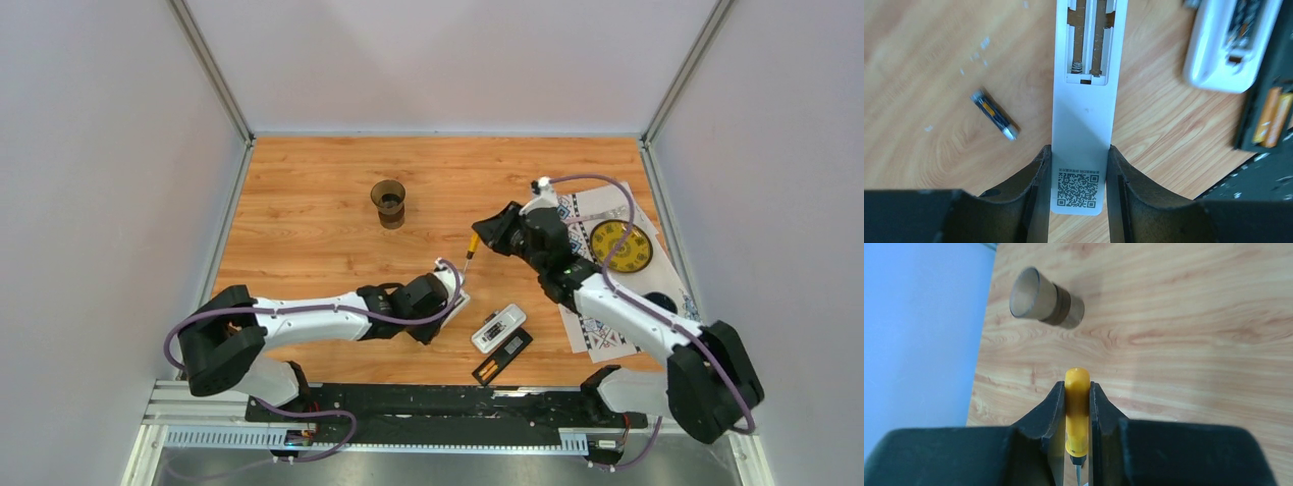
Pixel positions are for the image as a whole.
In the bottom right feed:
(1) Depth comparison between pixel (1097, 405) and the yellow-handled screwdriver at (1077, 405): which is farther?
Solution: The yellow-handled screwdriver at (1077, 405) sits farther back.
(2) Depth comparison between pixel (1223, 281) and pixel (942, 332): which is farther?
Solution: Pixel (942, 332) sits farther back.
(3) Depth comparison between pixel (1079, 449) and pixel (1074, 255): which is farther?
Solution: Pixel (1074, 255) sits farther back.
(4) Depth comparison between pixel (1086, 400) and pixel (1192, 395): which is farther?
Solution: Pixel (1192, 395) sits farther back.
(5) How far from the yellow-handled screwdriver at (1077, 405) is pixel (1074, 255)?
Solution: The distance is about 39 cm.
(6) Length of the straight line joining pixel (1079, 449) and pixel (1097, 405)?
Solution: It comes to 7 cm.
